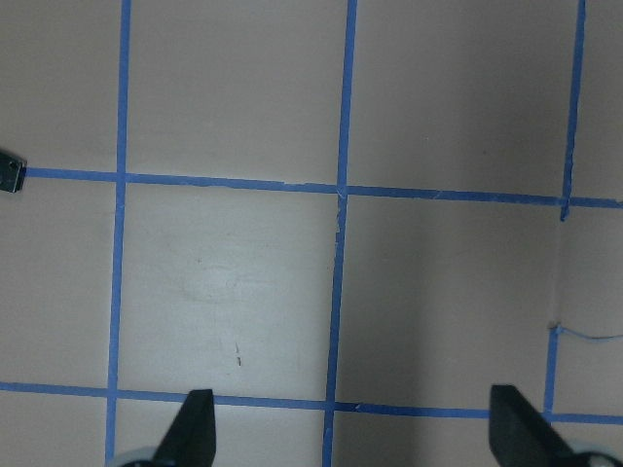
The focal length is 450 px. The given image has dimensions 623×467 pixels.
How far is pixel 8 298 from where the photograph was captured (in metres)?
0.50

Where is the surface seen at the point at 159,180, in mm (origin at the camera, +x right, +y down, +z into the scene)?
(-168, -60, 490)

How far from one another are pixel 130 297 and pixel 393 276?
0.29 meters

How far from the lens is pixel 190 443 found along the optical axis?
11.8 cm

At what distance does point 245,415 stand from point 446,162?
355 millimetres

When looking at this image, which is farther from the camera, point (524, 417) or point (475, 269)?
point (475, 269)

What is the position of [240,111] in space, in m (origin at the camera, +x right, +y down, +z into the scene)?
(-0.079, -0.134, 0.486)

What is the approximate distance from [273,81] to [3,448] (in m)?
0.51

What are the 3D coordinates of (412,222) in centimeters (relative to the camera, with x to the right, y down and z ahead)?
(10.7, -1.4, 49.1)

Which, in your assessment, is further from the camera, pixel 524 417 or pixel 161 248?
pixel 161 248

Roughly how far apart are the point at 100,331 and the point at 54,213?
5.45 inches

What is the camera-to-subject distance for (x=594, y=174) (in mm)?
488

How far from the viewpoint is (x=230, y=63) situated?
0.48 meters

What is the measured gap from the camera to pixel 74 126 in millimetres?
488

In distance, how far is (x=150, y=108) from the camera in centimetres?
48.7

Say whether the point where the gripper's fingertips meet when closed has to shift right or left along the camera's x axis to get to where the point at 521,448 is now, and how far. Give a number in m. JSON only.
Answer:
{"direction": "right", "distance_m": 0.044}

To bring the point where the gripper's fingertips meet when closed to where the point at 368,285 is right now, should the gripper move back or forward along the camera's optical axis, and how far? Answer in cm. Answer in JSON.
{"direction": "forward", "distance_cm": 33.4}

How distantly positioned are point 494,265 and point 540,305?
0.221 feet

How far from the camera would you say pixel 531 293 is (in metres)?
0.49

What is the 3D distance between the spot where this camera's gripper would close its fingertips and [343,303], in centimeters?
33.6

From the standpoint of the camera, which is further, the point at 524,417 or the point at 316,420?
the point at 316,420

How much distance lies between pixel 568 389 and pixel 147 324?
1.544 ft

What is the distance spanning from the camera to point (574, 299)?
0.49 m

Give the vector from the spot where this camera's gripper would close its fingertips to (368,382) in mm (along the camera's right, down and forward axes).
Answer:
(48, 106, 339)

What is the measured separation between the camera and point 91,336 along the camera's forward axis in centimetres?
49.9
